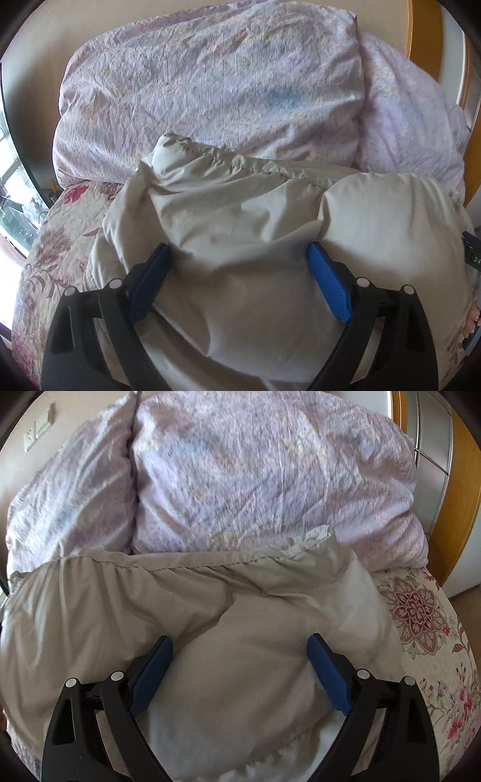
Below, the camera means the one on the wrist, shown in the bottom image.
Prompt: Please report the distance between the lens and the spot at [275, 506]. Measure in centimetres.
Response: I'd say 20.9 cm.

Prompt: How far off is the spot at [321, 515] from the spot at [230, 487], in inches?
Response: roughly 4.8 in

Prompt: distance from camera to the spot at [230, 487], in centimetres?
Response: It's 19.9 cm away.

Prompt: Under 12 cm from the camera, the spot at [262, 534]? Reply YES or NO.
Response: NO

